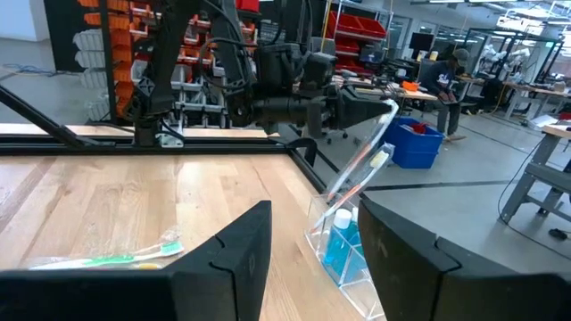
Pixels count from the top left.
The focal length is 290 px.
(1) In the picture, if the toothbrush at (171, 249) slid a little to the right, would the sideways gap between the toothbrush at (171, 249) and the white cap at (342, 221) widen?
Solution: No.
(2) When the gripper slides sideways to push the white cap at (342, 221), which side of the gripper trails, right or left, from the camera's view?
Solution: Left.
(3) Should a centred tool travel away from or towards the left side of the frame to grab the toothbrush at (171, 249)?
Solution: Towards.
